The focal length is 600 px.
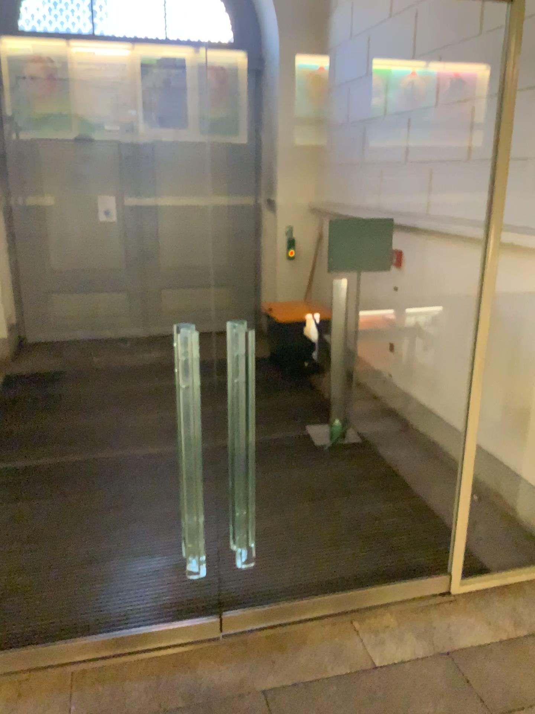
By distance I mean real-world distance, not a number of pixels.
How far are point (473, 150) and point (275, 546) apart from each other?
291cm

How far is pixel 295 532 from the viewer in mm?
3729

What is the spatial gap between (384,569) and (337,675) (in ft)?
2.66

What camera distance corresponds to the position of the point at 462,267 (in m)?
4.28

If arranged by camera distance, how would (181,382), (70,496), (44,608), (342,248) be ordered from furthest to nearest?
(342,248)
(70,496)
(44,608)
(181,382)

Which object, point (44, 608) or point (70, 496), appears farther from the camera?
point (70, 496)

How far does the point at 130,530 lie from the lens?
3748mm

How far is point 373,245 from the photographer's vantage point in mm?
4562

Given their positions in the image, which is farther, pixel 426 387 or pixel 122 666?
pixel 426 387

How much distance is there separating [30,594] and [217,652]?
1082 millimetres

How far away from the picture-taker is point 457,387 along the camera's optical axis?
176 inches

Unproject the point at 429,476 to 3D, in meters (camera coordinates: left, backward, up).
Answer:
(-1.19, -4.36, -0.93)

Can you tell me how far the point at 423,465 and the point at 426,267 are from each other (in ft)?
5.11

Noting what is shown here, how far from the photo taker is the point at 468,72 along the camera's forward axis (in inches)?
161

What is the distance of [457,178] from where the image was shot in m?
4.27

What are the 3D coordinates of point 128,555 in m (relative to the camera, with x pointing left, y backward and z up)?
(0.81, -3.50, -1.21)

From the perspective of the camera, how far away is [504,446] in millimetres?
3963

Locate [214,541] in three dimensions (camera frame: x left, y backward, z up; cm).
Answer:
(24, -281, -90)

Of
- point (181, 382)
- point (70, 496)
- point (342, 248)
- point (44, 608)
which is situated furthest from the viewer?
point (342, 248)

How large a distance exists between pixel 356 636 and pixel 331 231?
2.93m

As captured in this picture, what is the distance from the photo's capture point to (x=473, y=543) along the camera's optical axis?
3596 millimetres

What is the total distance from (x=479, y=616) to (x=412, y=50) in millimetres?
4108

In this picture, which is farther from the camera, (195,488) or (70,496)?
(70,496)
